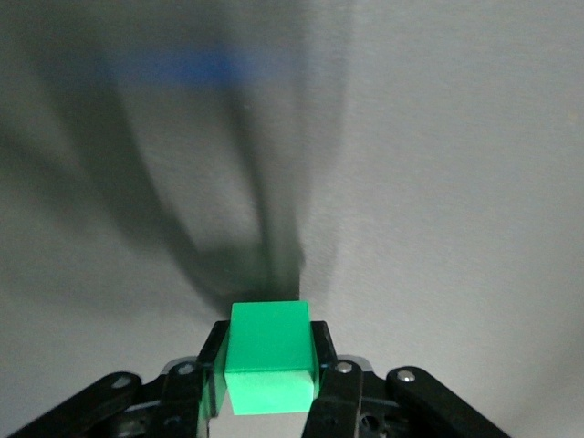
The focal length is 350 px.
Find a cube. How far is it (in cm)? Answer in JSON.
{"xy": [268, 355], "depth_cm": 13.7}
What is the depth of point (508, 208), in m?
0.154
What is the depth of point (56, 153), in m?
0.114
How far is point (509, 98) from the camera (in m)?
0.123
